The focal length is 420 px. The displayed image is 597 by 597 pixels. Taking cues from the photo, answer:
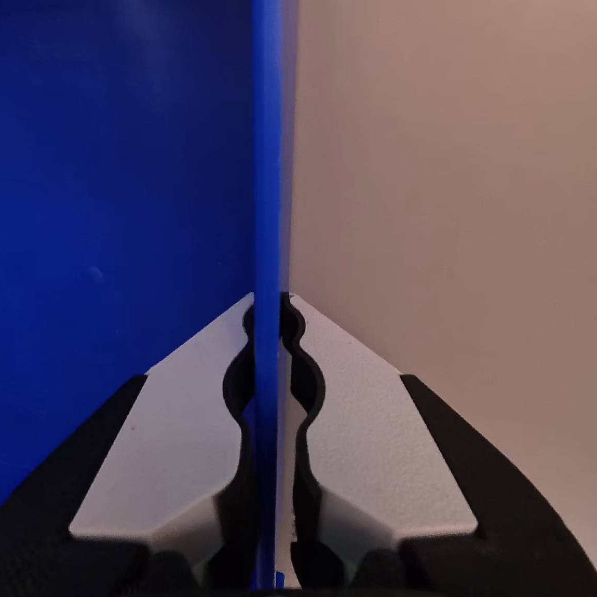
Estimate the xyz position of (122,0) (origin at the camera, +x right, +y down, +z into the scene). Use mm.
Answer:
(-64, -105, 157)

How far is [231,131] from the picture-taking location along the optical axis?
0.543ft

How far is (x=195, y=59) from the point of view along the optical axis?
0.524 feet

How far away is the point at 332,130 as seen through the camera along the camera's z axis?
6.55 inches

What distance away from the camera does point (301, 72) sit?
0.16 meters

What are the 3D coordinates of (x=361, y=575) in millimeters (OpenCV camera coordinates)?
(9, 39, 55)

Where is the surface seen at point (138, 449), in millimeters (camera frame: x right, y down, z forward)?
(-30, 29, 74)

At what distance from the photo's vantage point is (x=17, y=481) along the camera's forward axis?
0.23 m

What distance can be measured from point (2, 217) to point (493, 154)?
212 millimetres

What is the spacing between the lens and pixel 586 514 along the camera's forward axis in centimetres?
20.3

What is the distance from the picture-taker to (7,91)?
0.17 m

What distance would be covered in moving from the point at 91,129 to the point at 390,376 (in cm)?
15.8

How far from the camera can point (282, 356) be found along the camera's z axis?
142mm

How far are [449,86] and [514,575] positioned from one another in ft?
0.50

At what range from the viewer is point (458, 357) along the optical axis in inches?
7.39
